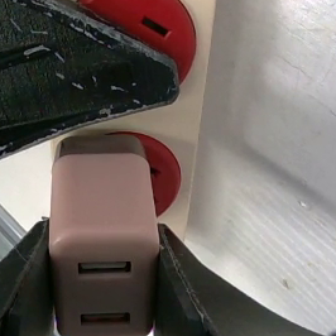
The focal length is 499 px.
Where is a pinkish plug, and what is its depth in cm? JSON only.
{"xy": [100, 229], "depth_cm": 12.1}
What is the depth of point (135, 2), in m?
0.128
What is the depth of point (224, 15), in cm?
15.2
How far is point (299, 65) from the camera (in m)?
0.143
